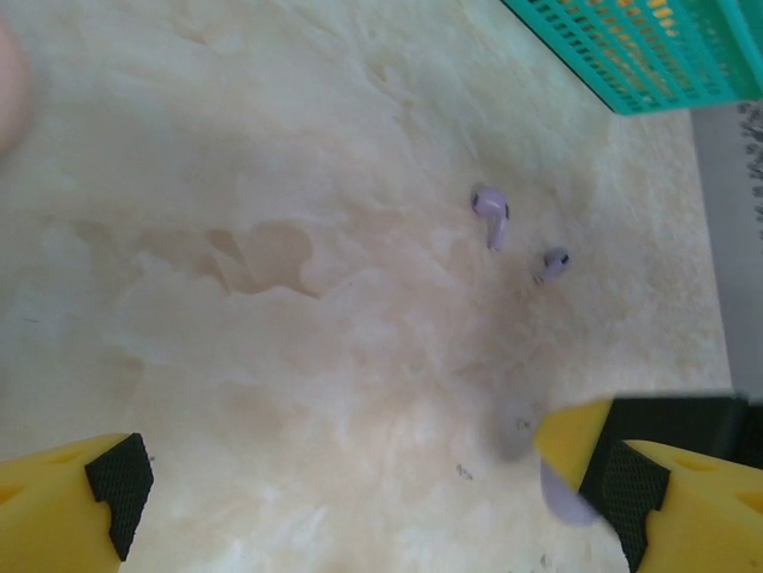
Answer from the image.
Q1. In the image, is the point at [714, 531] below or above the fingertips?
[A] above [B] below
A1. [B]

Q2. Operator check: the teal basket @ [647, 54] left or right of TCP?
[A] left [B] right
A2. [B]

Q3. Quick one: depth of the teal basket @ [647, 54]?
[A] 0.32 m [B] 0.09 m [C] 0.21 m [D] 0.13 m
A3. [A]

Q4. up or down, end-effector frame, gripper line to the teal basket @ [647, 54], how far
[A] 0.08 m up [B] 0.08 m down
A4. [A]

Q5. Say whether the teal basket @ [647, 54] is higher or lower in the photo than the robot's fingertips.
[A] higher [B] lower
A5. [A]

